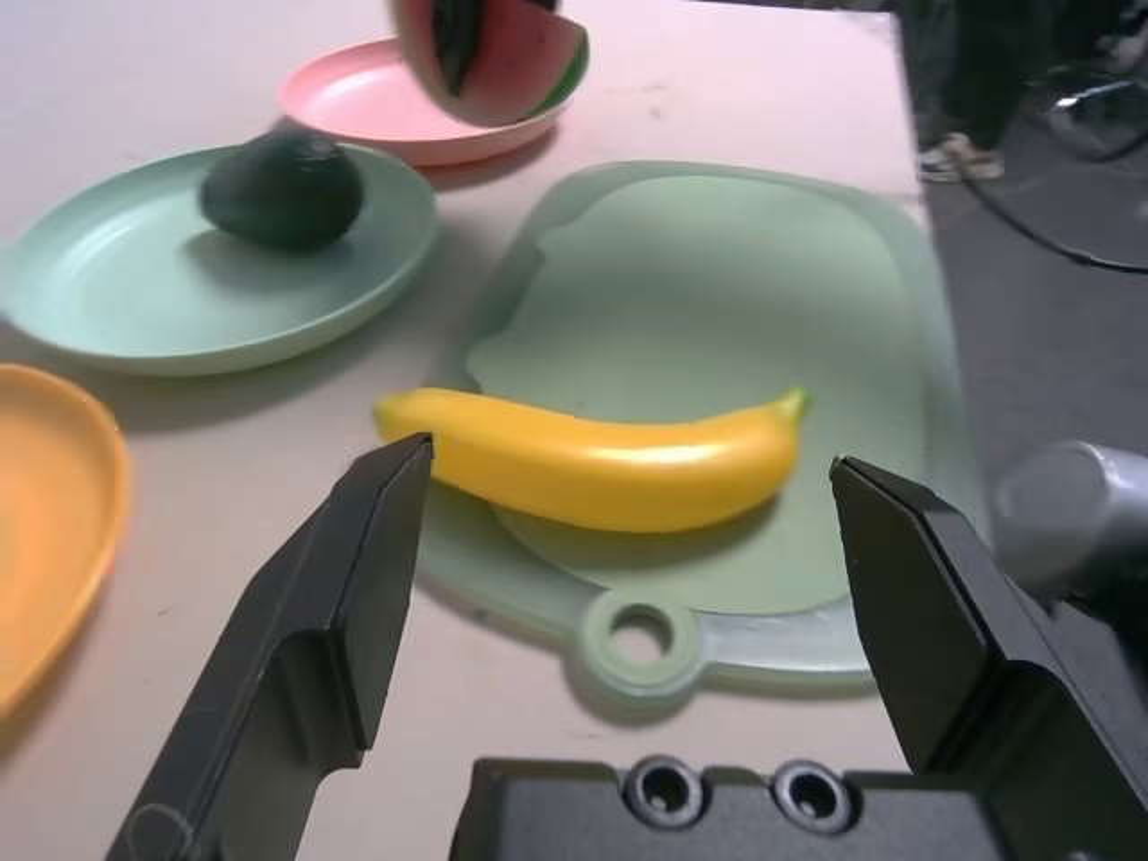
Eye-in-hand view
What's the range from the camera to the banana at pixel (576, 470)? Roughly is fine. Its depth is about 21 centimetres.
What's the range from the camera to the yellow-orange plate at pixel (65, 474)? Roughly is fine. Its depth is about 25 centimetres.
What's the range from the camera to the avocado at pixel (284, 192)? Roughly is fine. Its depth is about 33 centimetres.
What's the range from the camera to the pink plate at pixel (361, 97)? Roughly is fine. Its depth is about 49 centimetres.
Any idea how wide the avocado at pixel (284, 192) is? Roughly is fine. Probably around 7 centimetres.
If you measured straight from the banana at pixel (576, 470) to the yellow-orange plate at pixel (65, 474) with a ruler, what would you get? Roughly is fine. It comes to 19 centimetres.
